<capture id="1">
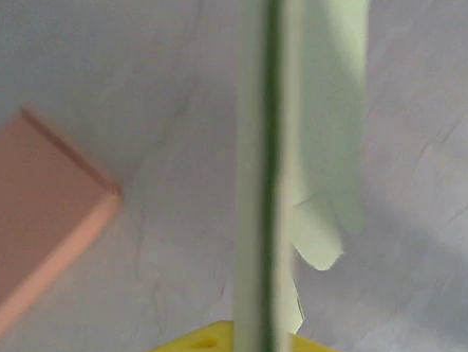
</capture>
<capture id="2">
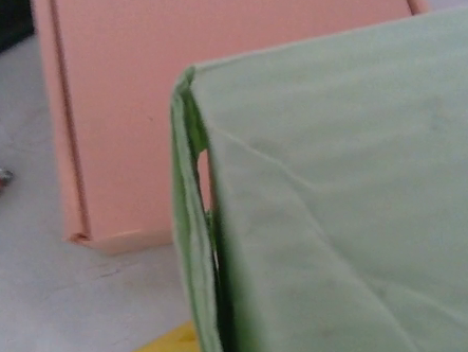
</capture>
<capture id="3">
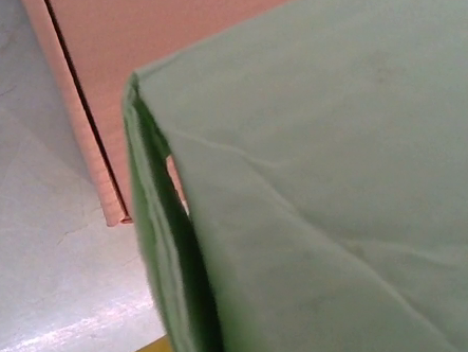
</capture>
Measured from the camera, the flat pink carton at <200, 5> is 146 mm away.
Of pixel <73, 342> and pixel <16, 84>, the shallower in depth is pixel <16, 84>.
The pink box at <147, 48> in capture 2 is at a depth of 155 mm.
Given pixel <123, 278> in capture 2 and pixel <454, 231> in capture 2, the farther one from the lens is pixel <123, 278> in capture 2.
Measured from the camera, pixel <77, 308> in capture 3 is 196 mm away.
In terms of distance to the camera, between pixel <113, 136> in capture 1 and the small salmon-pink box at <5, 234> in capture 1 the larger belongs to pixel <113, 136> in capture 1.
